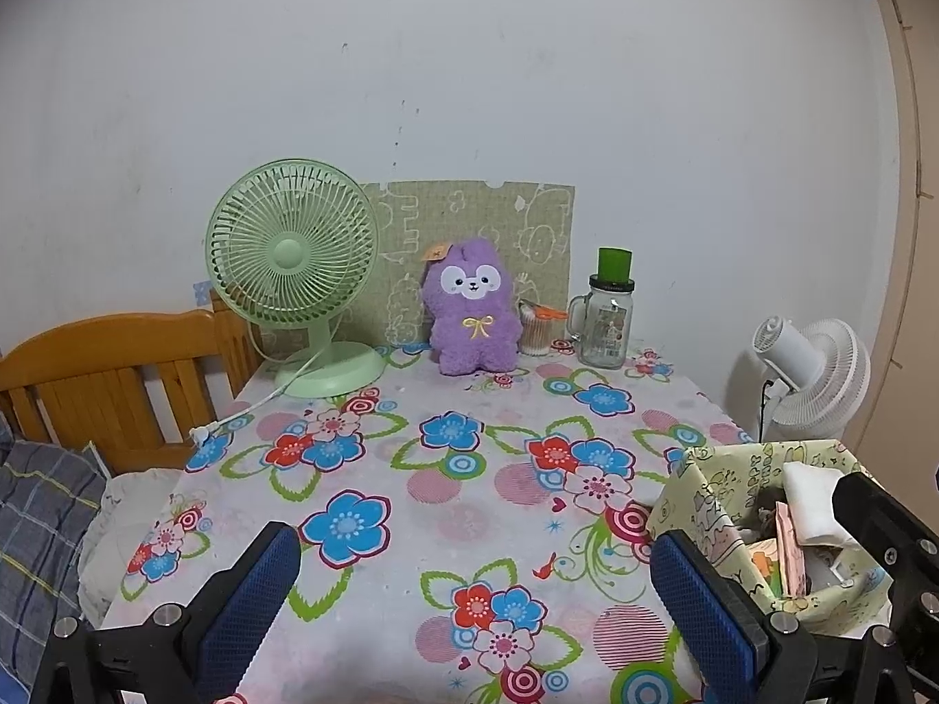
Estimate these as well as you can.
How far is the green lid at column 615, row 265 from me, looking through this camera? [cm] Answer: I'd estimate 58.1 cm.
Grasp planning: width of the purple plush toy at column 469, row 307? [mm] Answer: Approximately 125 mm.
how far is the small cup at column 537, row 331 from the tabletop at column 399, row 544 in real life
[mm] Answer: Just about 441 mm.
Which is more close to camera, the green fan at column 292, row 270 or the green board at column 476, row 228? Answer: Going with the green fan.
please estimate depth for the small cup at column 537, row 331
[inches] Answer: Roughly 26.4 in.
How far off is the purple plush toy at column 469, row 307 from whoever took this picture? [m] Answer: The depth is 0.603 m.
